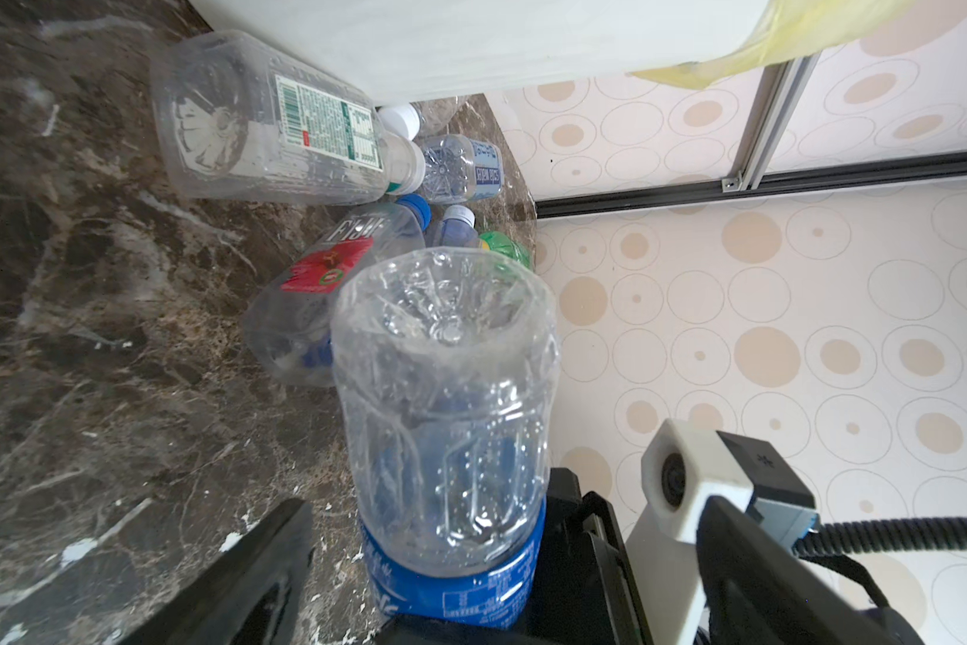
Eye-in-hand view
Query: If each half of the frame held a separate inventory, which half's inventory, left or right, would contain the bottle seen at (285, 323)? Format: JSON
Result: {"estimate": "left"}
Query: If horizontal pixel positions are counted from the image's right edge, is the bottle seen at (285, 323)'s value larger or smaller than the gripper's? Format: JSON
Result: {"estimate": "larger"}
